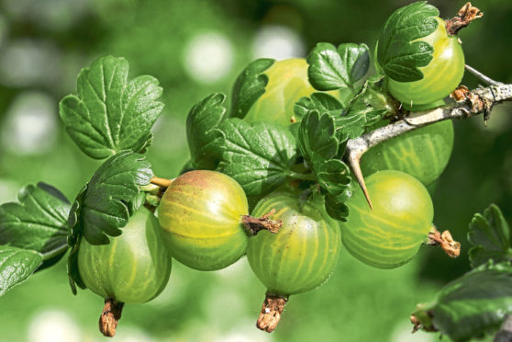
Work out how far the green leaf at 326,161 is from the camera's viewpoint.
around 18.3 cm
Does the serrated leaf at 111,108 measure less than 3.7 cm from side to side?
yes
What's the ripe gooseberry at 293,252's width?
around 1.8 cm
Need to know how long the green leaf at 326,161 is before moving on.
around 2.3 cm
Give an estimate of the overall length of the ripe gooseberry at 293,252.
around 2.8 cm
How far is the ripe gooseberry at 293,252 away from the green leaf at 326,161?
around 2.0 cm
